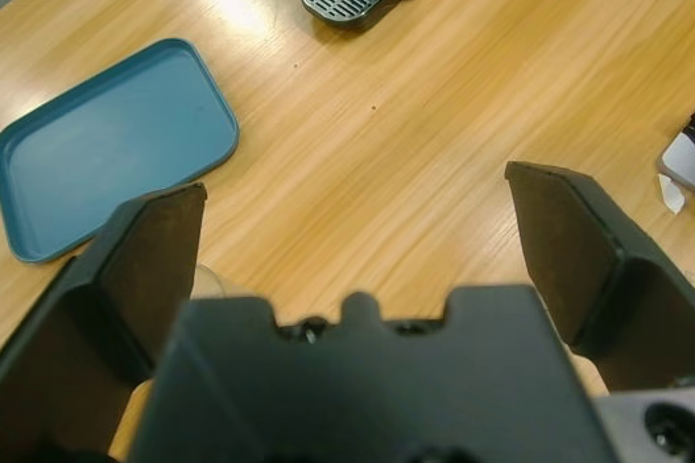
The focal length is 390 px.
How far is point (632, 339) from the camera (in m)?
0.08
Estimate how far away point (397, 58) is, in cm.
39.0
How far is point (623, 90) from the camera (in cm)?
35.0
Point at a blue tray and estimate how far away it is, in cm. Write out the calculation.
Location: (151, 123)
Edges: (1, 208), (215, 86)
Span in pixels = √((215 - 1)² + (208 - 86)²) = 246 px
Physical span ≈ 24.3 cm
Distance from the camera = focal length · physical span / span in pixels = 390 · 24.3 / 246 = 38.5 cm
